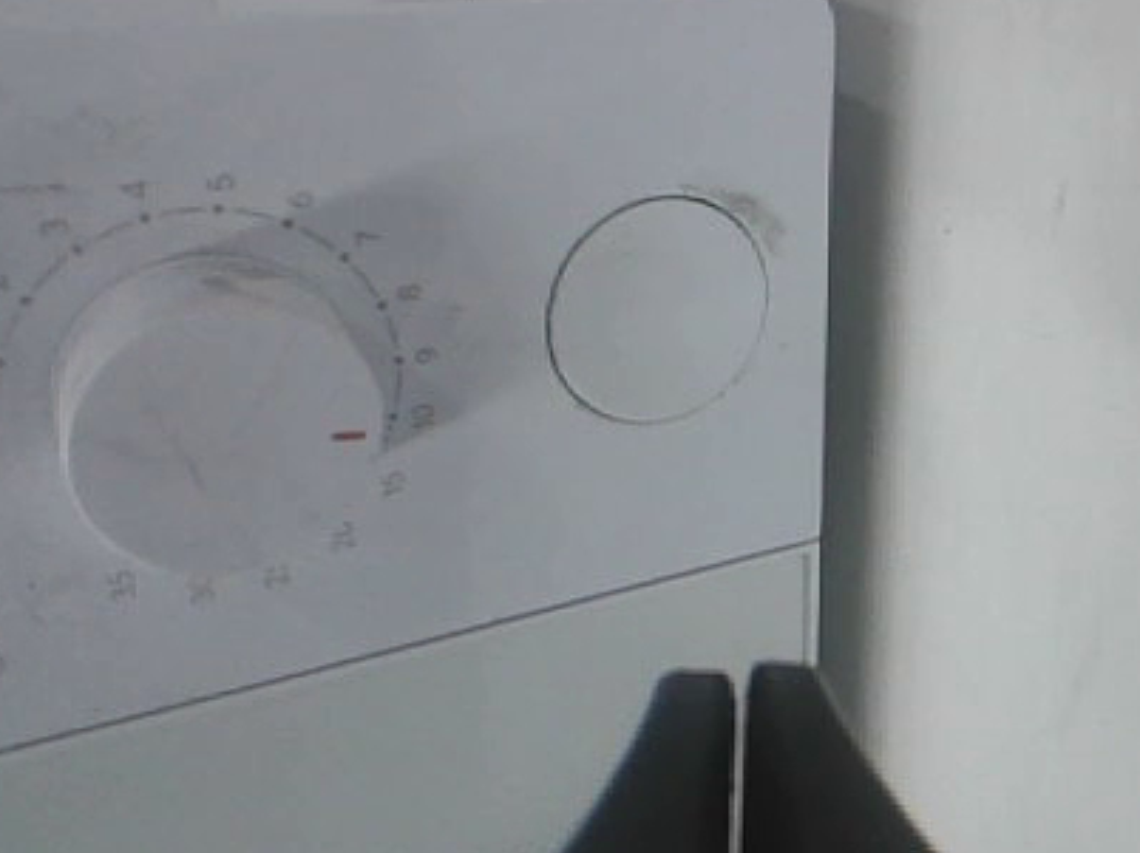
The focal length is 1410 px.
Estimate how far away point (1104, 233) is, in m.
0.185
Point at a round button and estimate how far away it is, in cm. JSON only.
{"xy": [656, 315], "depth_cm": 21.0}
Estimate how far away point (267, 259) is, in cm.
18.1
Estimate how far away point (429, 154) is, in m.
0.186
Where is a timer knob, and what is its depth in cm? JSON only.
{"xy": [214, 386], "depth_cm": 16.8}
